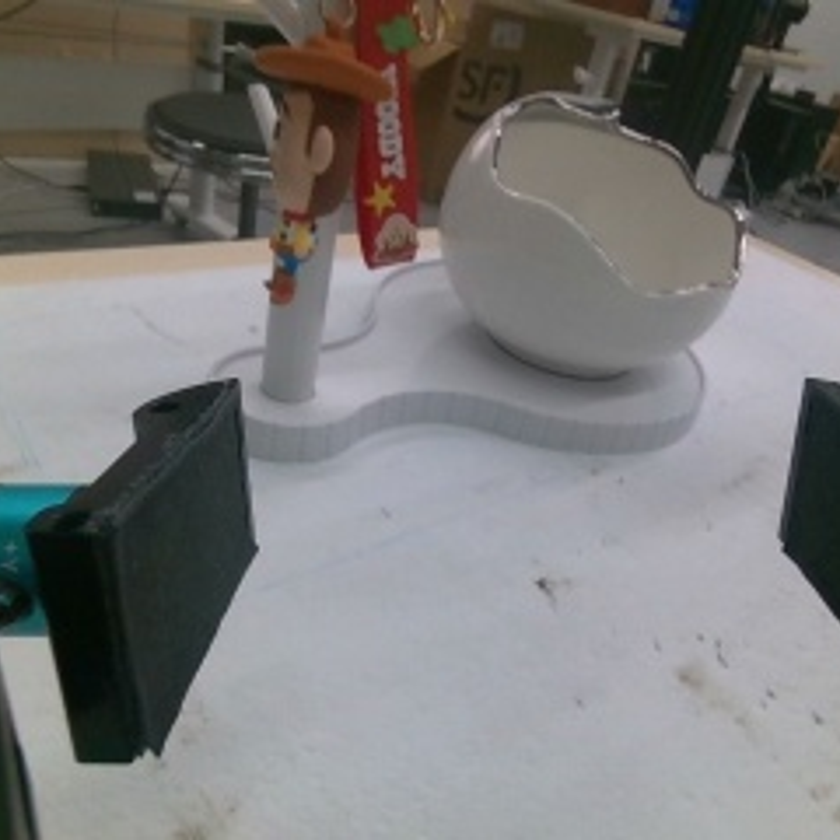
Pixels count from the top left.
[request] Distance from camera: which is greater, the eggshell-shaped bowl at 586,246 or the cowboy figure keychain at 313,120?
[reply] eggshell-shaped bowl
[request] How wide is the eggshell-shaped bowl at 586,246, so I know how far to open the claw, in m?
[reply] 0.124
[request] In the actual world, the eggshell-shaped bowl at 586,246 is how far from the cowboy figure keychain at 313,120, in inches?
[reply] 4.9
